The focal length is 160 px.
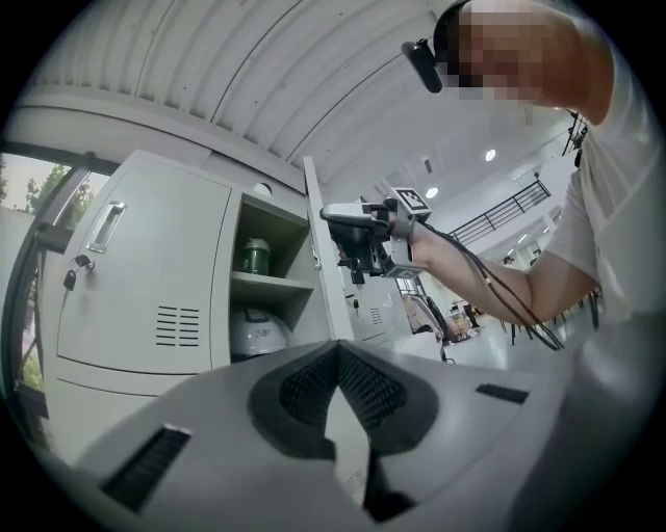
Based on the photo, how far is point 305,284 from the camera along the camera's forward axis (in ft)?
1.539

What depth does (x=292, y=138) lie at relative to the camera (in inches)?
44.11

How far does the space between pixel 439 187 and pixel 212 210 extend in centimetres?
642.4

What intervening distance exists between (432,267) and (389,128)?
1.534 m

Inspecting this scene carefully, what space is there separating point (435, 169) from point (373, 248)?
18.377 ft

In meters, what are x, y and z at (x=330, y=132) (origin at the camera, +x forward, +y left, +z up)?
(1.128, 0.034, 1.126)

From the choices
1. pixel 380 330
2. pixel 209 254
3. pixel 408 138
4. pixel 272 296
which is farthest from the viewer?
pixel 408 138

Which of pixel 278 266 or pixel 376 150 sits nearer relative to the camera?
pixel 278 266

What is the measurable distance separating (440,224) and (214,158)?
699.3 cm

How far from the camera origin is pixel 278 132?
1042 millimetres

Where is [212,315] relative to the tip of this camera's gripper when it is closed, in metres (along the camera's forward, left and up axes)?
(0.105, 0.208, -0.034)

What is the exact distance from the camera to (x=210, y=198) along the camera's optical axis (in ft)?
0.972

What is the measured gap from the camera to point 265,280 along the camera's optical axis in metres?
0.371

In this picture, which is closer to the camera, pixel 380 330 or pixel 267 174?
pixel 380 330

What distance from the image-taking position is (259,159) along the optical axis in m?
1.043

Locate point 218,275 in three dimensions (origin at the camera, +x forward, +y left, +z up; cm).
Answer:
(25.0, 21.3, -2.4)

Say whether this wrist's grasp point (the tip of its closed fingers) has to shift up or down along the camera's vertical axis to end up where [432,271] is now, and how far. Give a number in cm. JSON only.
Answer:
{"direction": "up", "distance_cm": 3.8}

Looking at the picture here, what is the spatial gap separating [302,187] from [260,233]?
107.0 cm

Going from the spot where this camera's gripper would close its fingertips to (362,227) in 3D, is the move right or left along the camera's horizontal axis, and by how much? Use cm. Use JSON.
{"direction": "right", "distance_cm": 4.0}

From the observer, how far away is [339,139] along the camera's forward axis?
1.201 metres

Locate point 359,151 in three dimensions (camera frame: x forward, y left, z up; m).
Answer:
(1.324, -0.243, 1.080)

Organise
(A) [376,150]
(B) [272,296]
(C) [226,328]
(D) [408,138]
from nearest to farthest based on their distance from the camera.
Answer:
(C) [226,328]
(B) [272,296]
(D) [408,138]
(A) [376,150]

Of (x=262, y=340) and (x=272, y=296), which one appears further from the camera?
(x=272, y=296)

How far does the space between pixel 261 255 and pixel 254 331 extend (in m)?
0.222

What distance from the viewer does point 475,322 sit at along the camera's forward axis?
364.3 centimetres

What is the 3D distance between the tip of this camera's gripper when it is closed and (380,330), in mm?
510

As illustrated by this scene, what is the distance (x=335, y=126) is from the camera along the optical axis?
108.6 cm
